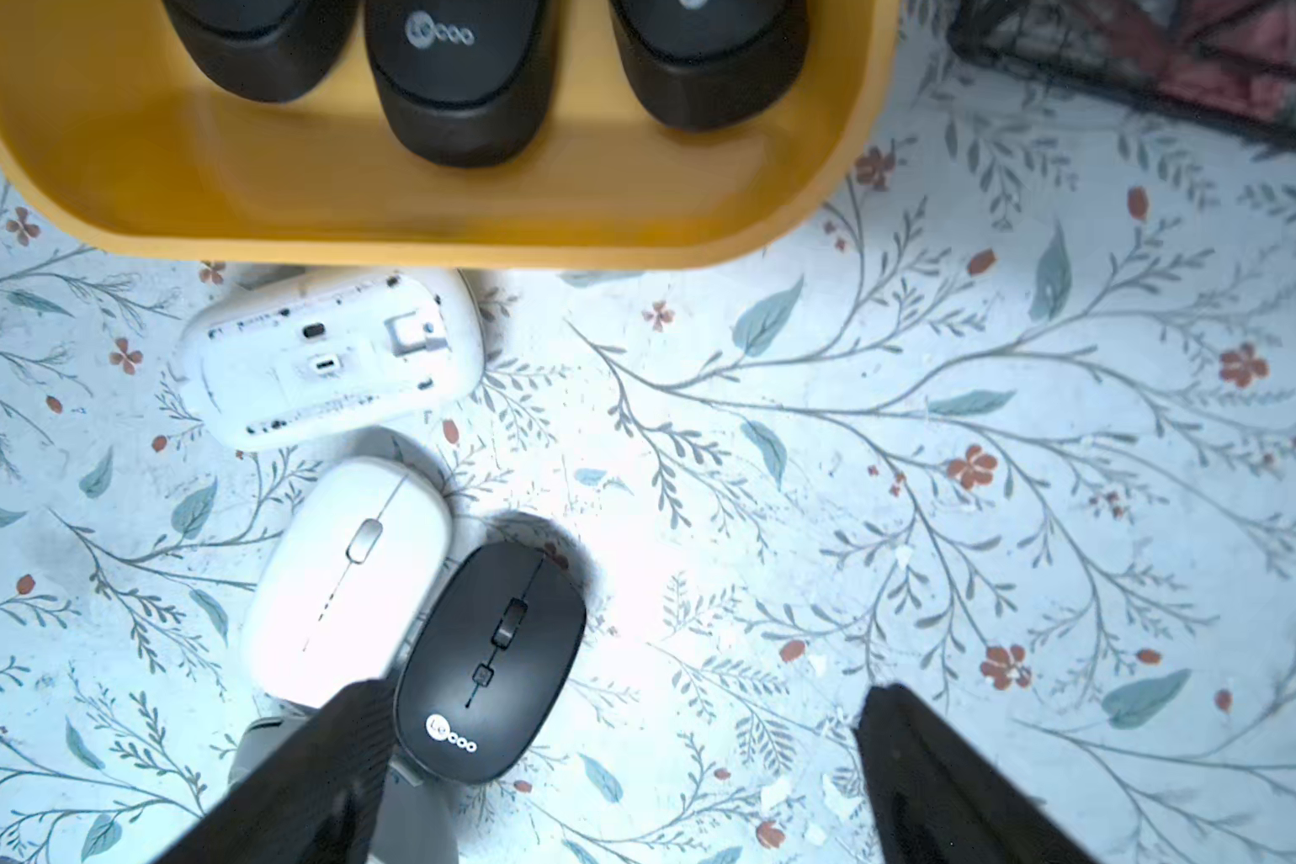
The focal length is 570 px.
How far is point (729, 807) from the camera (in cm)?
24.1
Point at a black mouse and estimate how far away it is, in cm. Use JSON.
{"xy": [492, 654], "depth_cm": 21.2}
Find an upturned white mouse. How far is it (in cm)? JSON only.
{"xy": [332, 360], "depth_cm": 20.1}
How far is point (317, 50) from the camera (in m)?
0.189
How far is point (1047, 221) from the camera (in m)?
0.193
